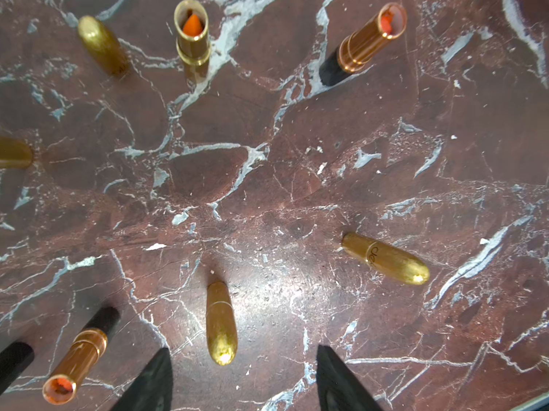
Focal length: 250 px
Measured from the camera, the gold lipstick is 148 mm away.
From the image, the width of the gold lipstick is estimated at 18 mm.
